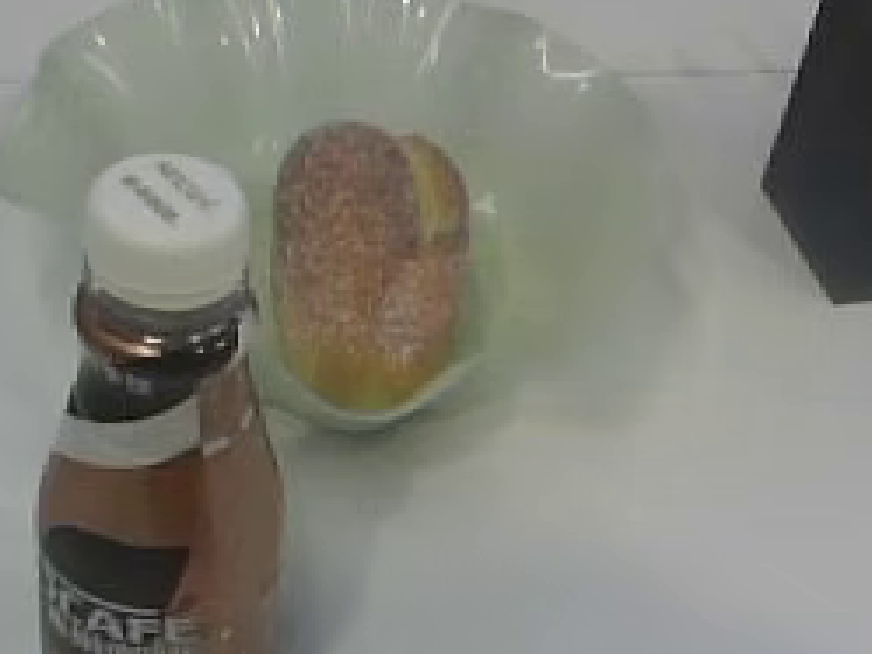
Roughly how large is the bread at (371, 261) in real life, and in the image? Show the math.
True span ≈ 9.0 cm
Endpoints: (371, 127), (371, 407)
Span in the image = 407 - 127 = 280 px
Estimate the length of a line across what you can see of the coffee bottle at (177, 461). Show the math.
True span ≈ 4.8 cm
Endpoints: (50, 461), (271, 461)
Span in the image = 271 - 50 = 221 px
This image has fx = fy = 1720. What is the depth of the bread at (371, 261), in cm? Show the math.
Depth = focal length * true span / span in the image = 1720 * 9.0 / 280 = 55.3 cm
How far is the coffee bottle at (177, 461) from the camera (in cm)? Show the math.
Depth = focal length * true span / span in the image = 1720 * 4.8 / 221 = 37.4 cm
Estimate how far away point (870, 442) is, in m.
0.571
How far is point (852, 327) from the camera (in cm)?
61.2
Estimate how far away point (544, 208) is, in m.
0.606
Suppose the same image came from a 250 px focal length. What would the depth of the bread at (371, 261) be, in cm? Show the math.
Depth = focal length * true span / span in the image = 250 * 9.0 / 280 = 8.0 cm
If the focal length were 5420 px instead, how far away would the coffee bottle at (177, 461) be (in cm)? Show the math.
Depth = focal length * true span / span in the image = 5420 * 4.8 / 221 = 117.7 cm
